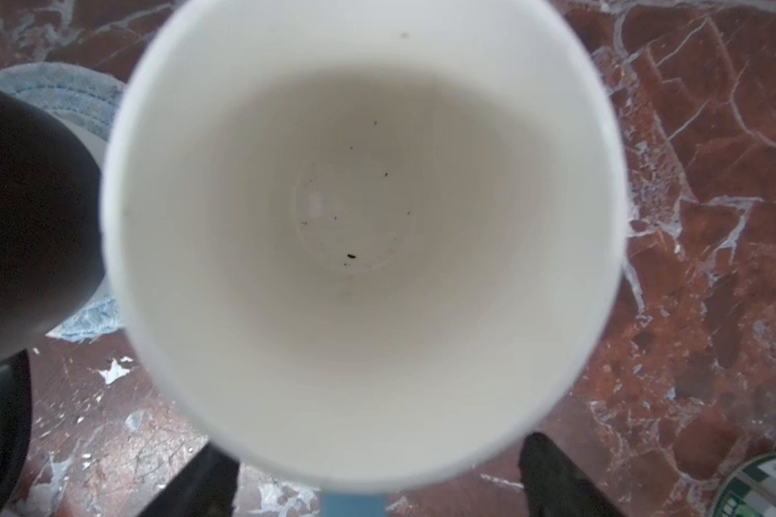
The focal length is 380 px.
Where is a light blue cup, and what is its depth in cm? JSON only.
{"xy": [364, 190], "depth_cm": 16.1}
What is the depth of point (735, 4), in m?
0.181
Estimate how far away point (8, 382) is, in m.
0.121
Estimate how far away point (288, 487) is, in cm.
18.1
